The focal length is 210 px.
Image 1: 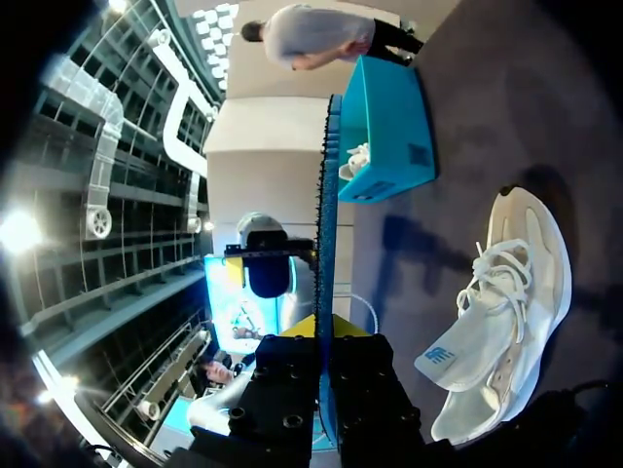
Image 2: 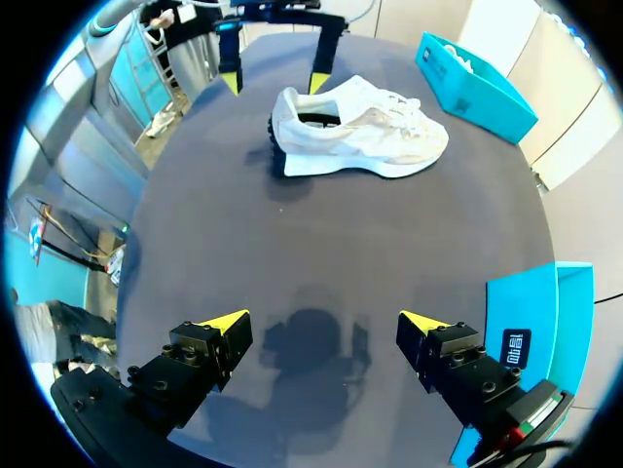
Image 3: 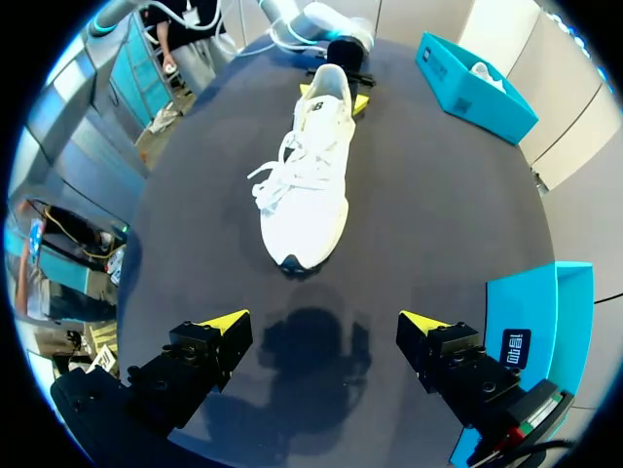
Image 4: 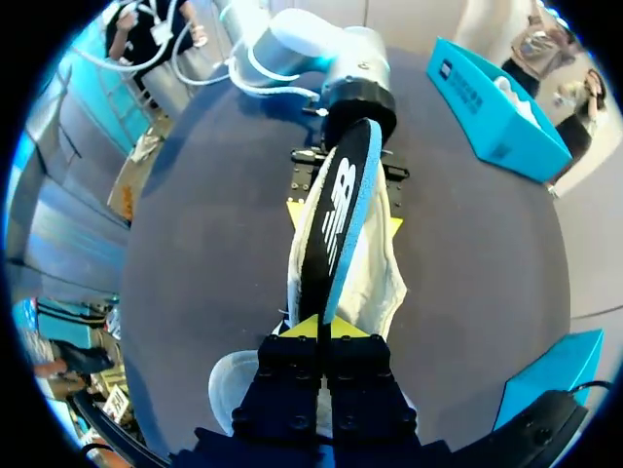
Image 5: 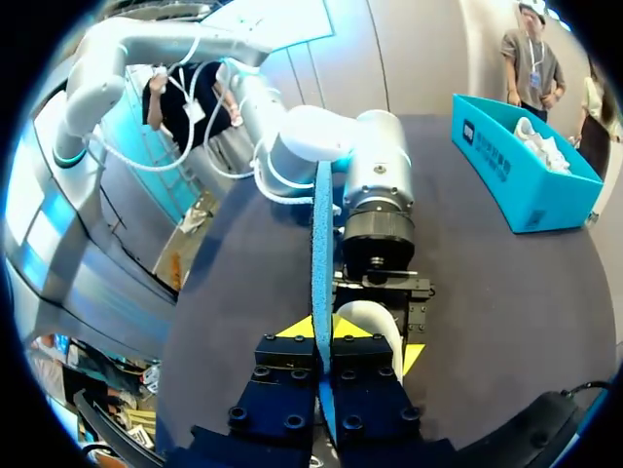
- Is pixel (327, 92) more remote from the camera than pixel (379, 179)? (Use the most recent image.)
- Yes.
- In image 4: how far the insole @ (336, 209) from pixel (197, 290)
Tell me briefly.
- Roughly 21.1cm in a straight line.
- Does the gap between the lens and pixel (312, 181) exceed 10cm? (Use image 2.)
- Yes.
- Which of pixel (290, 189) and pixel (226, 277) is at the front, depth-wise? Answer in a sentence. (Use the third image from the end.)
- Pixel (290, 189) is closer to the camera.
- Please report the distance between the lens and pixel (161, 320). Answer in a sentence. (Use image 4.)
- It's about 20.0cm away.
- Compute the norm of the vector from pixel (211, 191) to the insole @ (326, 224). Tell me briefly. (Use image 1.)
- About 192.9cm.
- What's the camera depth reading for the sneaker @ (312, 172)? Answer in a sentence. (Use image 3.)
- The camera is 20.2cm from the sneaker @ (312, 172).
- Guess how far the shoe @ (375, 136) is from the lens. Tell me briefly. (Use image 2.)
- Somewhere near 22.8cm.
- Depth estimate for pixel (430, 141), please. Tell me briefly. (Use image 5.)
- Approximately 46.8cm.
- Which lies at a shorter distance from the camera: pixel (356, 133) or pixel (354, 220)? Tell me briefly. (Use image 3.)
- Pixel (354, 220), by the look of it.
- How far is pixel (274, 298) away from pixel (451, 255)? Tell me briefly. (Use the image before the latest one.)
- Close to 22.9cm.
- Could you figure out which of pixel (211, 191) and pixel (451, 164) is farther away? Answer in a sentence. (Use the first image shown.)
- Pixel (211, 191) is the more distant one.
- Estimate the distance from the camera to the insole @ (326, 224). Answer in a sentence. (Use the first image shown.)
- I'd say 8.1cm.
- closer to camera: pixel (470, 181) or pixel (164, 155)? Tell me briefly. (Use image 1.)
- Looks like pixel (470, 181).
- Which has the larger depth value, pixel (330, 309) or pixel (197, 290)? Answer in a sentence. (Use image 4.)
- Pixel (197, 290) is farther.
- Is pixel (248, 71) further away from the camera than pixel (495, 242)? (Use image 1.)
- Yes.
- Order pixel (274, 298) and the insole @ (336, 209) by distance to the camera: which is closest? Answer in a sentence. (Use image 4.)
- I'd say the insole @ (336, 209).
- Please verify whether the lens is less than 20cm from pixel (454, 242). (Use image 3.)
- No.
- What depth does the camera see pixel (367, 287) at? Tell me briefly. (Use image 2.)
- About 25.0cm.
